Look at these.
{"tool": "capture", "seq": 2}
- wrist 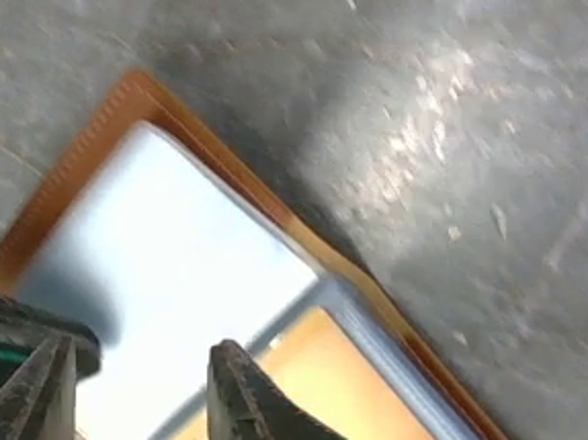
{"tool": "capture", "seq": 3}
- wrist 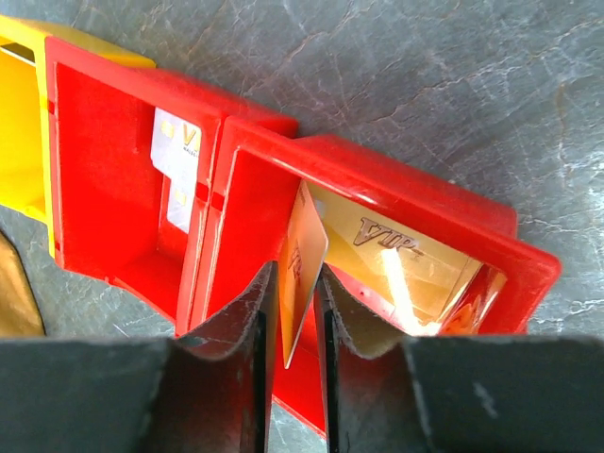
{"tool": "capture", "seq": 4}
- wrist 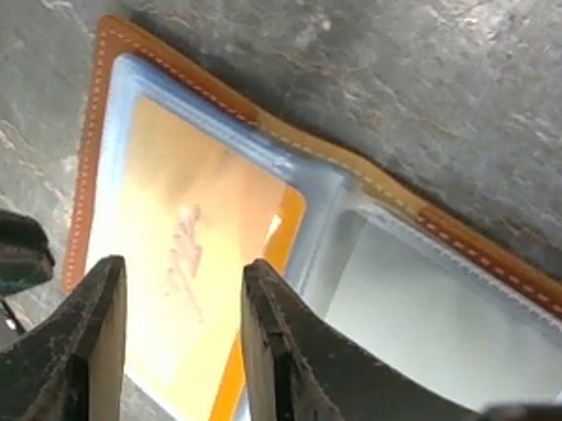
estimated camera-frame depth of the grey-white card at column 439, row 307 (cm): 15.8
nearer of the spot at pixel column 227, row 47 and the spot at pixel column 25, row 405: spot at pixel column 25, row 405
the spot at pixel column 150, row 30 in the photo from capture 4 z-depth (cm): 19.2
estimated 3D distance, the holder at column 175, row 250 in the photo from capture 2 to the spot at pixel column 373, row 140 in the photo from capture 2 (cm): 6.0
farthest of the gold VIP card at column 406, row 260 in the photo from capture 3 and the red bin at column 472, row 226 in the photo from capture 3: gold VIP card
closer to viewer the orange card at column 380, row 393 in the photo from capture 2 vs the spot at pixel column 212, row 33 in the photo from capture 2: orange card at column 380, row 393 in the photo from capture 2
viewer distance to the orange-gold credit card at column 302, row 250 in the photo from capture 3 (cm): 15.3
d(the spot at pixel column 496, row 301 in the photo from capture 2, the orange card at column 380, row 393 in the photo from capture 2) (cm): 3.5
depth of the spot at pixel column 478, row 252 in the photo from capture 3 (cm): 10.7
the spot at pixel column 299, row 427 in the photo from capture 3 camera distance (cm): 28.8
